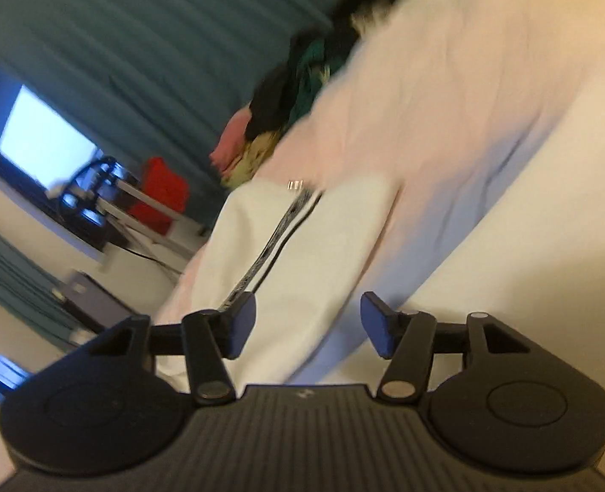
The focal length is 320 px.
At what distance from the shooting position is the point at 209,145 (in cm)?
136.6

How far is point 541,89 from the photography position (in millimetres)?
132

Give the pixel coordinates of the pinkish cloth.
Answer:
[429,99]

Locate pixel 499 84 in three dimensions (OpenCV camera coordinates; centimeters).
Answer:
(13.4, -10.8, 16.2)

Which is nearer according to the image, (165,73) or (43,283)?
(165,73)

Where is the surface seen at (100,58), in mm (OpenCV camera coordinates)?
(-947, -846, 1040)

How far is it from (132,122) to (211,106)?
386 mm

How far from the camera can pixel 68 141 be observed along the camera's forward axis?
4.502 ft

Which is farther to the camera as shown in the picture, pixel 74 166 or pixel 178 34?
pixel 74 166

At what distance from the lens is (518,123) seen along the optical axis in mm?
141

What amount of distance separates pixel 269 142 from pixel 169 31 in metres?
0.798

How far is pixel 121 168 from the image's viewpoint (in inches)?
46.37

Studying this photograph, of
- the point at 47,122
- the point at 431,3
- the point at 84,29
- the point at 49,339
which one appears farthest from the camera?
the point at 49,339

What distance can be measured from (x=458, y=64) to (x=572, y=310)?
0.675 feet

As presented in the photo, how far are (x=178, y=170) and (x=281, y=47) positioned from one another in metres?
0.749

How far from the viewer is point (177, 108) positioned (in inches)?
49.29

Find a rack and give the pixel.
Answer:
(132, 205)

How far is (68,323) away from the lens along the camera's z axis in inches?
65.93

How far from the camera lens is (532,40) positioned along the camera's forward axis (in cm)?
15.0
